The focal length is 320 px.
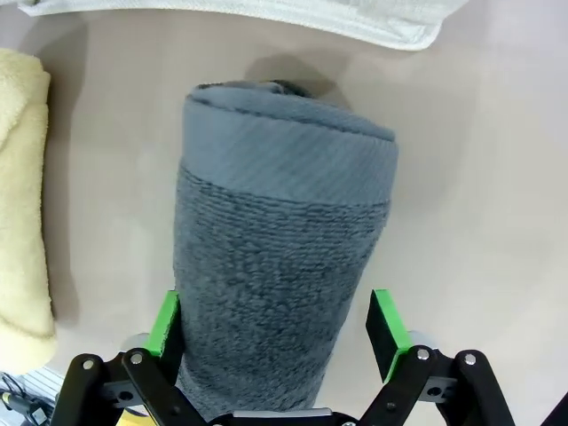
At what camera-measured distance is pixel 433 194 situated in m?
0.159

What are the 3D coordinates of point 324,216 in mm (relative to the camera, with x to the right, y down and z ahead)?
(11, -1, 90)

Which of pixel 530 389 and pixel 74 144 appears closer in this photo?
pixel 74 144

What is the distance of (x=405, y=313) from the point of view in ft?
0.589

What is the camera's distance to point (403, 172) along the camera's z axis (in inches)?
6.18

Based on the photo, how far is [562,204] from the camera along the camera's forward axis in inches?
6.01

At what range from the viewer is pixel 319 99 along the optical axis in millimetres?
149

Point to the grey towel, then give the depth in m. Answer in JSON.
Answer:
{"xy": [284, 248], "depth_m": 0.093}

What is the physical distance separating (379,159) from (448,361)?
0.233ft

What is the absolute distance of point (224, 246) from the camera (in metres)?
0.094

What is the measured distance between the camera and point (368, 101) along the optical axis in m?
0.148

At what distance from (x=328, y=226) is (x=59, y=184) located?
7.05 inches

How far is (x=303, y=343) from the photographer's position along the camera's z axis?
0.368 ft

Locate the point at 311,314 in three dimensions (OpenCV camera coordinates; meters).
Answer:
(0.009, 0.033, 0.110)

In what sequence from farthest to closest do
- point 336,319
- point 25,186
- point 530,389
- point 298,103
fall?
point 530,389 > point 25,186 > point 336,319 > point 298,103

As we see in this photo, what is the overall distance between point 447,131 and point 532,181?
68 millimetres

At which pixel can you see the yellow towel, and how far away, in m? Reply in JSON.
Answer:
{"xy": [22, 177], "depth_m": 0.140}

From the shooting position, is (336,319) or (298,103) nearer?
(298,103)

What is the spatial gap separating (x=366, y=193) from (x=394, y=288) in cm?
10.1
